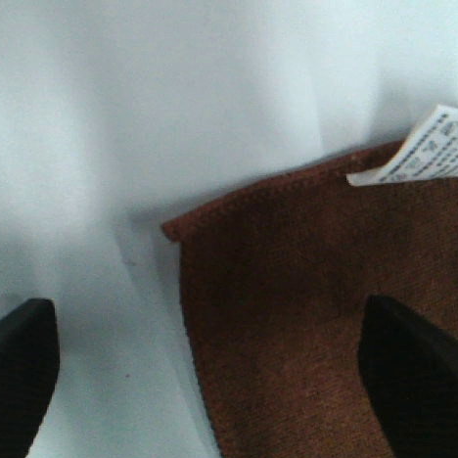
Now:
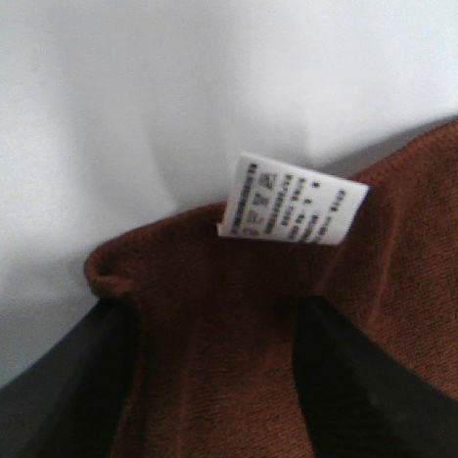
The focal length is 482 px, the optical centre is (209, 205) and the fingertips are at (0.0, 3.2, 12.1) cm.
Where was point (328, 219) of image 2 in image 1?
out of view
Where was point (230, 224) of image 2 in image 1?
[386, 172]
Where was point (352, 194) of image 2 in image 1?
out of view
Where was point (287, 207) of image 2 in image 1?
[451, 150]
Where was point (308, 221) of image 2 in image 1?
out of view
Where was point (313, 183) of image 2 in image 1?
out of view
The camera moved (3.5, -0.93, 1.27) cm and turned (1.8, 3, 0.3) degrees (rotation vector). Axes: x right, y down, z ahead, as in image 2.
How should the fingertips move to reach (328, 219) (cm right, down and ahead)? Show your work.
In image 1: out of view, so can't triangulate
Depth by eye ≈ 11.8 cm
Right of the camera = (x - centre x) · depth / focal length = (328 - 209) · 11.8 / 482 = 2.9 cm
Down from the camera = (y - centre y) · depth / focal length = (219 - 205) · 11.8 / 482 = 0.3 cm
From the fingertips = (right, down, depth) - fingertips = (2.9, 0.3, 11.8) - (0.0, 3.2, 12.1) = (2.9, -2.9, -0.3) cm
Between the fingers? no
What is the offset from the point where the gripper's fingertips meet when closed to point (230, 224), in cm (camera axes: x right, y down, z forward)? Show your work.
In image 1: (386, 172)
Lens distortion: small
Corrected for the turn = (386, 172) rotated by (-1.8, -3, -0.3) degrees = (357, 187)
Disparity in x = 357 - 230 = 127 px
Pixels from centre = 357 - 209 = 148 px
Depth = (focal length · move right - pixels from centre · move ahead) / disparity = (482 · 3.5 - 148 · 1.27) / 127 = (1687 - 187.96) / 127 = 1499.04 / 127 = 11.8 cm
Right of the camera = (x - centre x) · depth / focal length = (230 - 209) · 11.8 / 482 = 0.5 cm
Down from the camera = (y - centre y) · depth / focal length = (224 - 205) · 11.8 / 482 = 0.5 cm
From the fingertips = (right, down, depth) - fingertips = (0.5, 0.5, 11.8) - (0.0, 3.2, 12.1) = (0.5, -2.7, -0.3) cm
Between the fingers? no
